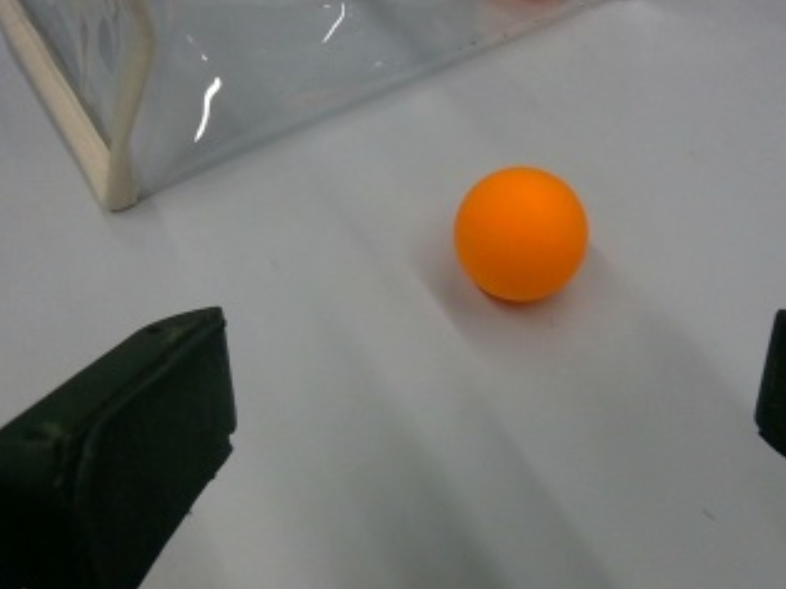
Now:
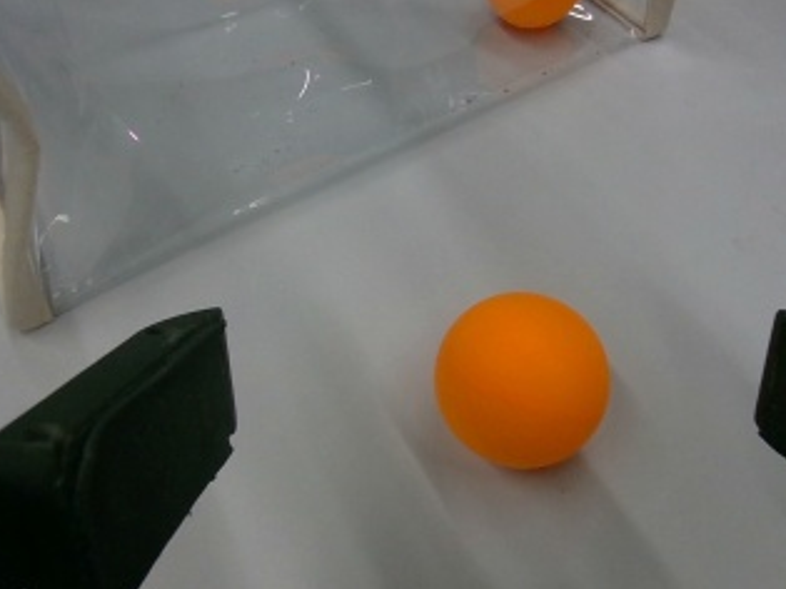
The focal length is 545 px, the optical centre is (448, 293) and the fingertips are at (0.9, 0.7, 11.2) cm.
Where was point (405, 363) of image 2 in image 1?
[425, 228]
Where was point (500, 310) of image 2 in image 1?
[507, 179]
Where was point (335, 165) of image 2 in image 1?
[363, 89]
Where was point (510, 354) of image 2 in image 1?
[515, 202]
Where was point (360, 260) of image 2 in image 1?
[386, 162]
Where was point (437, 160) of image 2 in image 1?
[448, 90]
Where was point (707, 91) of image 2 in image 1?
[673, 39]
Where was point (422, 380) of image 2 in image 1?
[442, 236]
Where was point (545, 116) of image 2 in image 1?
[537, 55]
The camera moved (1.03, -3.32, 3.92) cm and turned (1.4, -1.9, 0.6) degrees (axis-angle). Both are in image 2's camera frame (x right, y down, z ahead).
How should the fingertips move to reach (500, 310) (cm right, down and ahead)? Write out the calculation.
In image 1: (507, 179)
Lens distortion: small
Without the rotation = (507, 179) rotated by (-1.4, 1.9, -0.6) degrees = (524, 192)
Parallax in y = 192 − 310 = -118 px
Pixels from centre = 192 − 293 = -101 px
Depth = (focal length × move down − pixels from centre × move ahead) ÷ parallax = (545 × (-3.32) − (-101) × 3.92) ÷ (-118) = (-1809.4 − (-395.92)) ÷ (-118) = -1413.48 ÷ (-118) = 12.0 cm
Right of the camera = (x − centre x) × depth ÷ focal length = (500 − 448) × 12.0 ÷ 545 = 1.1 cm
Down from the camera = (y − centre y) × depth ÷ focal length = (310 − 293) × 12.0 ÷ 545 = 0.4 cm
Offset = (right, down, depth) − fingertips = (1.1, 0.4, 12.0) − (0.9, 0.7, 11.2) = (0.2, -0.3, 0.8) cm
Would closing now pinch that exact spot? maybe
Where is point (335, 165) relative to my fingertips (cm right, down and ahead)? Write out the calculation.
In image 1: (363, 89)
Lens distortion: small
Without the rotation = (363, 89) rotated by (-1.4, 1.9, -0.6) degrees = (380, 106)
Parallax in y = 106 − 165 = -59 px
Pixels from centre = 106 − 293 = -187 px
Depth = (focal length × move down − pixels from centre × move ahead) ÷ parallax = (545 × (-3.32) − (-187) × 3.92) ÷ (-59) = (-1809.4 − (-733.04)) ÷ (-59) = -1076.36 ÷ (-59) = 18.2 cm
Right of the camera = (x − centre x) × depth ÷ focal length = (335 − 448) × 18.2 ÷ 545 = -3.8 cm
Down from the camera = (y − centre y) × depth ÷ focal length = (165 − 293) × 18.2 ÷ 545 = -4.3 cm
Offset = (right, down, depth) − fingertips = (-3.8, -4.3, 18.2) − (0.9, 0.7, 11.2) = (-4.7, -5.0, 7.0) cm
Would closing now pinch that exact spot? no
